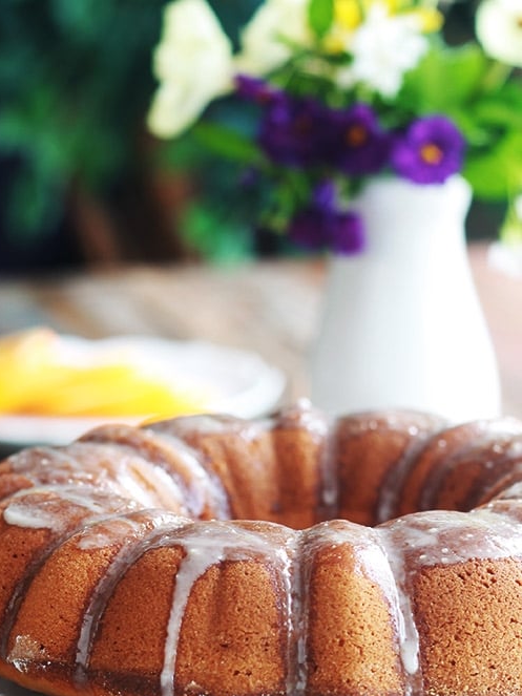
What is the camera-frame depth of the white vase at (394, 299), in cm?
132.3
